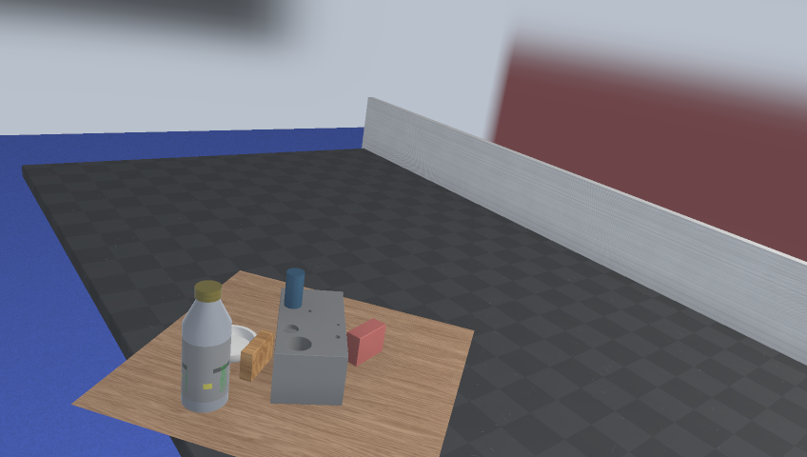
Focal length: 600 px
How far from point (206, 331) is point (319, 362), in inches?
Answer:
~6 in
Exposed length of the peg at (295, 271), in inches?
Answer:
~2 in
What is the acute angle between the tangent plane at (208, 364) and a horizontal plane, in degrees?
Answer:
~90°
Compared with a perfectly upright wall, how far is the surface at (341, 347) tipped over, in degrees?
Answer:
~90°
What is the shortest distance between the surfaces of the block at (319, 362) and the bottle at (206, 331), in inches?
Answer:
~2 in
